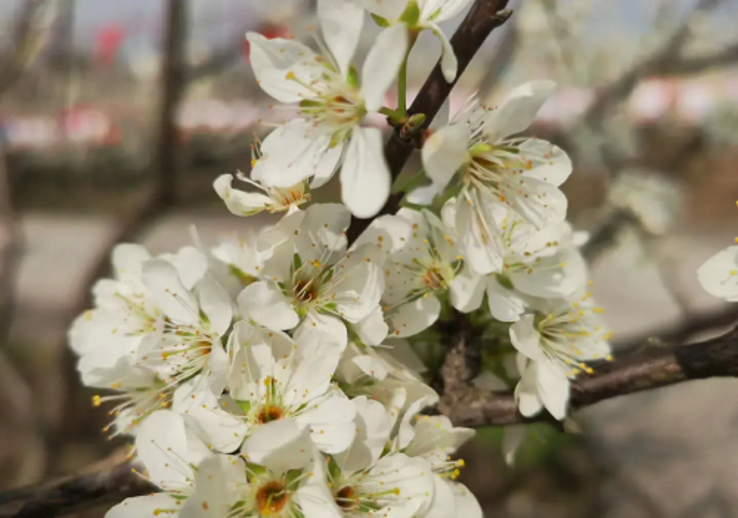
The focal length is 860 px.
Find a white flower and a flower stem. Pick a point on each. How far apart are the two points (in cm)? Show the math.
White flower: at (496, 171), depth ≈ 11.2 cm
Flower stem: at (405, 76), depth ≈ 10.2 cm
Gap in the image plane ≈ 1.6 cm
Depth gap = 11.2 - 10.2 = 1.0 cm
Total distance = √(gap in the image plane² + depth gap²) = √(1.6² + 1.0²) = 1.9 cm
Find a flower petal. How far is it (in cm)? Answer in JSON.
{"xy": [365, 173], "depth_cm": 10.0}
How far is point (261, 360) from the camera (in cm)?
10.6
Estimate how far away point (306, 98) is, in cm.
10.8
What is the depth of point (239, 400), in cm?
10.6
